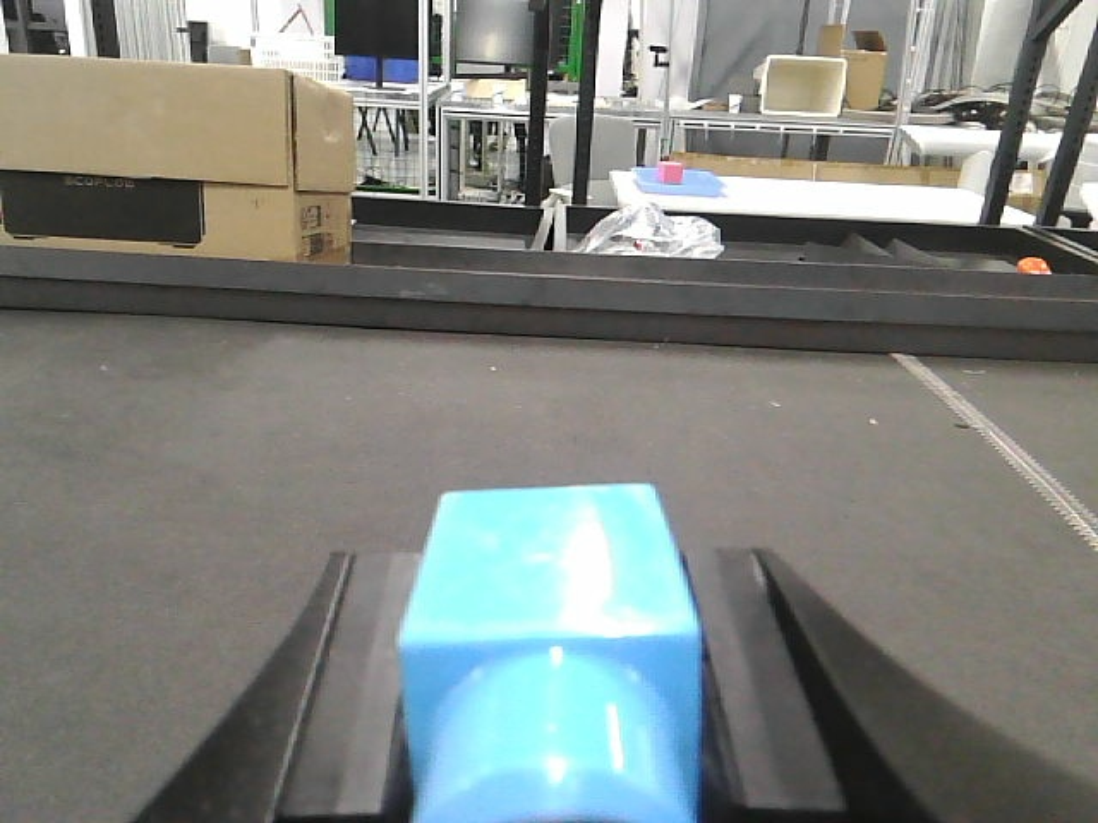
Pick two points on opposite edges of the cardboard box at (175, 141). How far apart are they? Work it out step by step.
Real size ≈ 22.8 cm
Edge pixels: (169, 252), (180, 64)
Size in pixels = √((180 − 169)² + (252 − 64)²) = 188 px
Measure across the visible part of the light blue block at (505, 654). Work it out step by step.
Real size ≈ 2.9 cm
Edge pixels: (400, 654), (700, 654)
Size in pixels = 700 − 400 = 300 px
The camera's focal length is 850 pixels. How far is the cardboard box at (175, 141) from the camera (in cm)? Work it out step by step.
Distance from the camera = focal length × real size ÷ size in pixels = 850 × 22.8 ÷ 188 = 103.1 cm
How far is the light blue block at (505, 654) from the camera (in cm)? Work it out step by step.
Distance from the camera = focal length × real size ÷ size in pixels = 850 × 2.9 ÷ 300 = 8.2 cm
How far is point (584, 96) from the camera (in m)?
1.969
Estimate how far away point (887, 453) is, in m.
0.792
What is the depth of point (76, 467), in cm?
70.4
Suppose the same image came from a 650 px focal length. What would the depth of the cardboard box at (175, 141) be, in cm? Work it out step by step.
Distance from the camera = focal length × real size ÷ size in pixels = 650 × 22.8 ÷ 188 = 78.8 cm
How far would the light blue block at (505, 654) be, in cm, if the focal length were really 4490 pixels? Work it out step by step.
Distance from the camera = focal length × real size ÷ size in pixels = 4490 × 2.9 ÷ 300 = 43.4 cm
